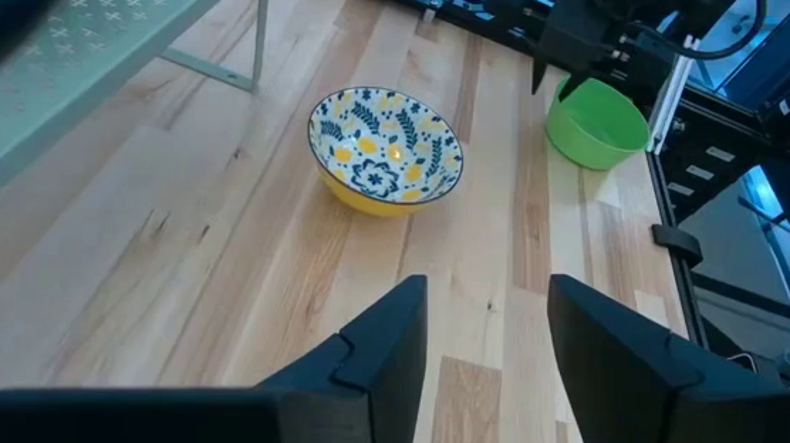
Operator: If a curtain were drawn across the photo starting from the left edge, would the plain bright green round bowl at (611, 128) be hidden before the centre is?
A) yes
B) no
Robot: B
Operator: Turning the image 90 degrees counterclockwise, in which half would the plain bright green round bowl at (611, 128) land, top or bottom?
A) bottom
B) top
Robot: B
